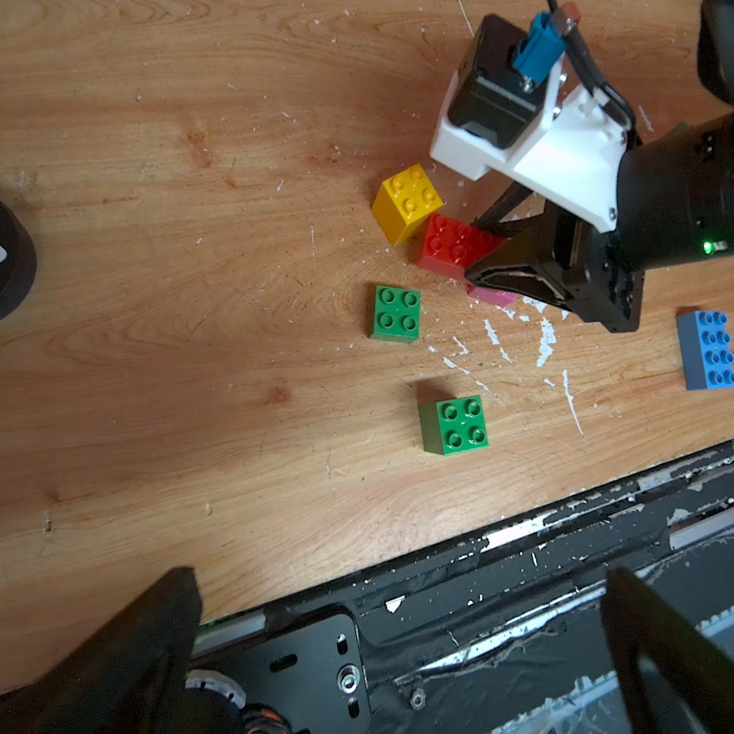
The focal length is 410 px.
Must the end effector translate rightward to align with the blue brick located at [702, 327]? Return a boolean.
True
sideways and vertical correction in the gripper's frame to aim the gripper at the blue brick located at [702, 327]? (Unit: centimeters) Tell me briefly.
Shift 25.8 cm to the right and 4.9 cm down.
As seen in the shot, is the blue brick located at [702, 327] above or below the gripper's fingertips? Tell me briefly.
The blue brick located at [702, 327] appears above the gripper's fingertips in the shot.
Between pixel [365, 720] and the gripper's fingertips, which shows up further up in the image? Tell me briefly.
The gripper's fingertips are further up in the image.
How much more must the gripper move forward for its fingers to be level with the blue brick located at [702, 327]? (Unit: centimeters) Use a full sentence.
Only counting the approach direction, the blue brick located at [702, 327] is forward of the fingertip plane by 25.8 cm.
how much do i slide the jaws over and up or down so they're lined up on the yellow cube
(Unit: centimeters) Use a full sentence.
Along its own axes, the gripper should go toward the yellow cube by 0.8 cm to the right and 5.1 cm up.
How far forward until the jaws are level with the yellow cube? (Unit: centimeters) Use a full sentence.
The axial distance from the jaws to the yellow cube is 22.1 cm.
